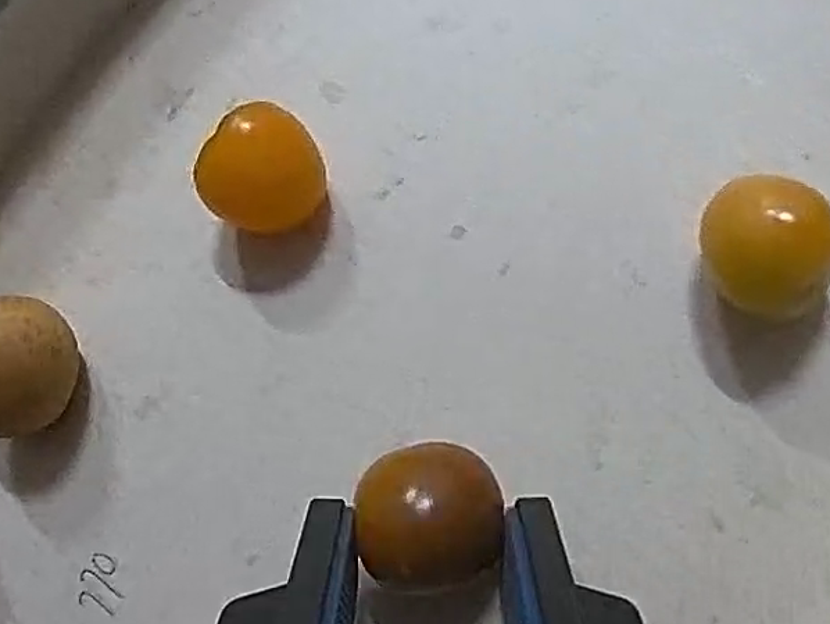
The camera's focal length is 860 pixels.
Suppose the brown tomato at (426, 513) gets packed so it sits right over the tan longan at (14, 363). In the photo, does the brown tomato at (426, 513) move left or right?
left
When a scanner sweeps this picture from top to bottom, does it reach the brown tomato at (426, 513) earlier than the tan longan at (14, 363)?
no
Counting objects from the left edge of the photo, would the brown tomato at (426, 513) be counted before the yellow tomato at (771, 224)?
yes
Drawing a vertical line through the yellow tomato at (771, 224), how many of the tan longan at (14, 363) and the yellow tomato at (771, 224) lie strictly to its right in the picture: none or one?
none
